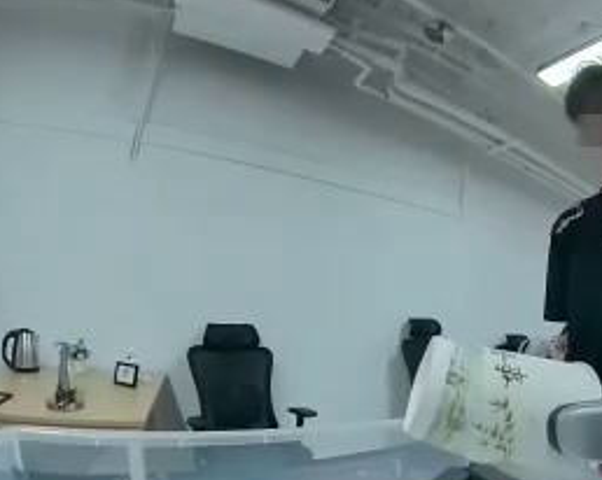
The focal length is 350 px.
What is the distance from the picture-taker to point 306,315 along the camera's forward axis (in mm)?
2504

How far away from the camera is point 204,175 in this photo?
2499mm

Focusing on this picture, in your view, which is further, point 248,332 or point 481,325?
point 481,325

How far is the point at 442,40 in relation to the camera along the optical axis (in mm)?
1823

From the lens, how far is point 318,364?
2.457 meters

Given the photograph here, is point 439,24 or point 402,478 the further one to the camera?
point 439,24

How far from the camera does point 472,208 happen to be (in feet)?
9.895

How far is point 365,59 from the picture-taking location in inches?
89.77

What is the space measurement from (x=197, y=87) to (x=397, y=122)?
61.57 inches

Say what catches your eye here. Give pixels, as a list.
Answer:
- cup (493, 401)

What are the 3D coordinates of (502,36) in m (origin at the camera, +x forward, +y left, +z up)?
(2.493, -1.505, 1.821)

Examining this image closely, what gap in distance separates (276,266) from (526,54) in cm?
277.1

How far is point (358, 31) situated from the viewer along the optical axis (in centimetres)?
222.8

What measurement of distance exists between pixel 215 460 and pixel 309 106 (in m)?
2.686

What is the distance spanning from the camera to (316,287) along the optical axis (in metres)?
2.552

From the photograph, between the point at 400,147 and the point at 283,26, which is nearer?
the point at 283,26

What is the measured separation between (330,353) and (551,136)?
10.454 ft

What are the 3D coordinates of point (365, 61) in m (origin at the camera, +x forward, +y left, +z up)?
(2.285, -0.345, 1.187)
